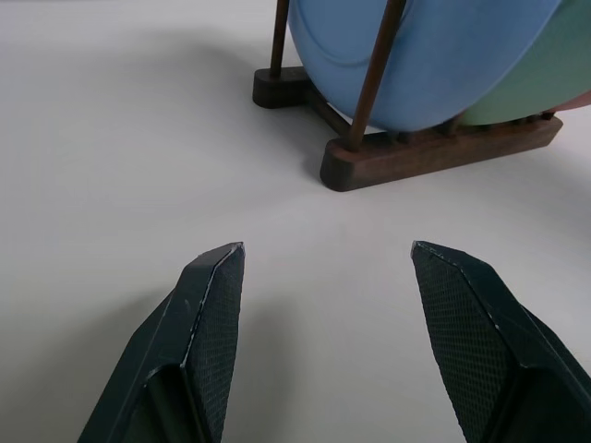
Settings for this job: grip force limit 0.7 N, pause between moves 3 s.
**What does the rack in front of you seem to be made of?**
It seems to be made of dark brown wood.

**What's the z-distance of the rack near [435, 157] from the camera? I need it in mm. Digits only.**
214

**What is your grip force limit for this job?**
0.7 N

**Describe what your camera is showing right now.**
Two dark gripper fingers are open above a pale surface, with a dark brown rack holding blue and green plates near the top right.

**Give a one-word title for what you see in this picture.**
Dishware

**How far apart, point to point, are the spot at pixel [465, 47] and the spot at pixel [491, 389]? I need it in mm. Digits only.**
120

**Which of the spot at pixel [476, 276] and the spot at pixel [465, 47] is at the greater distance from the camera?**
spot at pixel [465, 47]

